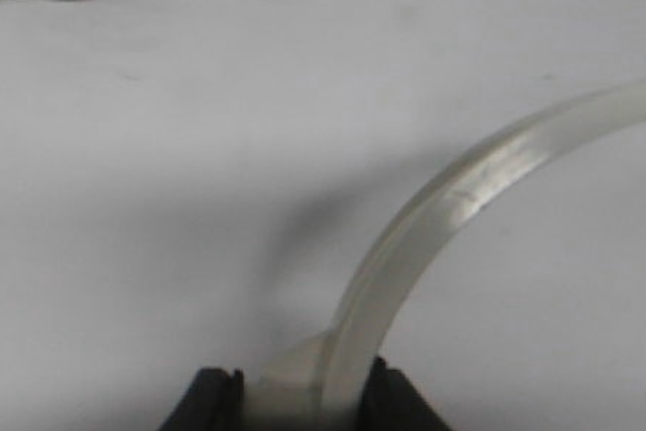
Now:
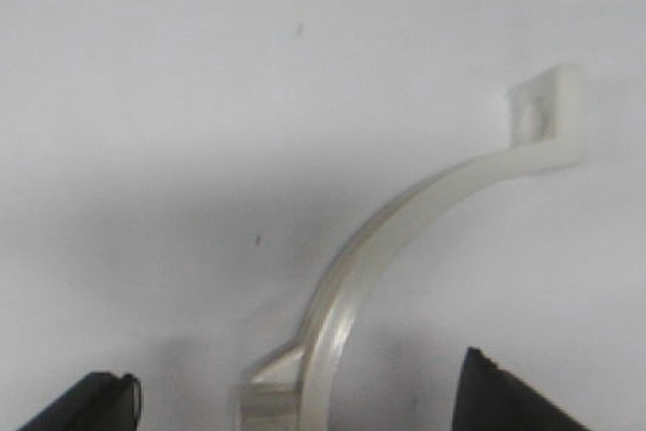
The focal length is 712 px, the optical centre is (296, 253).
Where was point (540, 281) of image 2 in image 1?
out of view
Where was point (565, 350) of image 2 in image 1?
out of view
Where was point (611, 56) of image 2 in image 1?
out of view
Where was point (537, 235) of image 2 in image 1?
out of view
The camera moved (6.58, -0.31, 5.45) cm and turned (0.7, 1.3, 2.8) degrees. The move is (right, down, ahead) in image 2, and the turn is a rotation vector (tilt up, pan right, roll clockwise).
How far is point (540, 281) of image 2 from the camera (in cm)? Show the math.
In image 1: out of view, so can't triangulate
Depth by eye ≈ 17.3 cm
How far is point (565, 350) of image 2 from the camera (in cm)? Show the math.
In image 1: out of view, so can't triangulate
Depth by eye ≈ 17.4 cm
